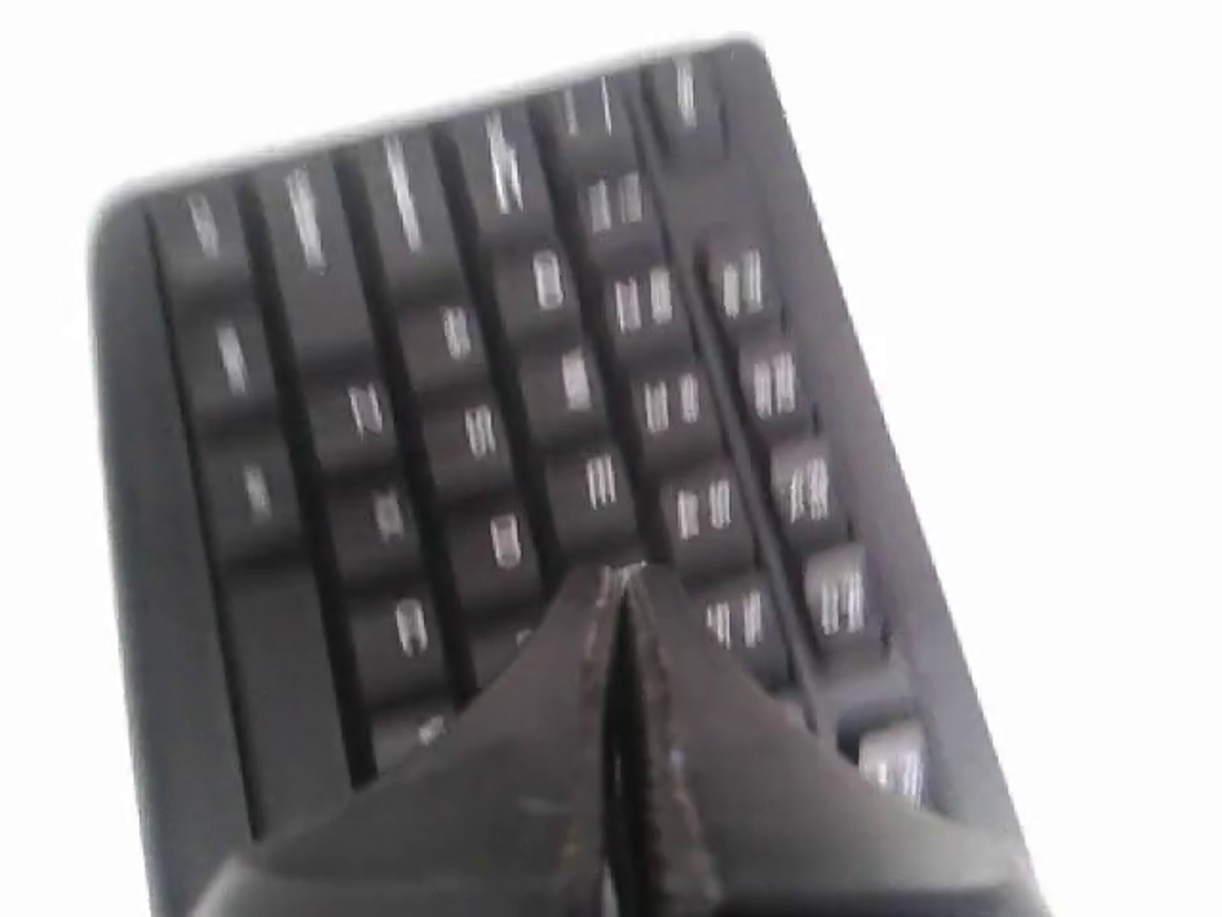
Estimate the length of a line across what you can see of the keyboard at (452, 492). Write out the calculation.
Actual size ≈ 14.2 cm
Endpoints: (113, 533), (888, 441)
Size in pixels = √((888 - 113)² + (533 - 441)²) = 780 px
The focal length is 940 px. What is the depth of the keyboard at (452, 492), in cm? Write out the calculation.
Distance = focal length × actual size / size in pixels = 940 × 14.2 / 780 = 17.1 cm
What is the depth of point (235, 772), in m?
0.160
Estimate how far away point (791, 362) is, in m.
0.173
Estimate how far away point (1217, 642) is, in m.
0.185
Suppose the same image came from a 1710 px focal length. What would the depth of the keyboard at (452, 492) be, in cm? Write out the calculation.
Distance = focal length × actual size / size in pixels = 1710 × 14.2 / 780 = 31.1 cm
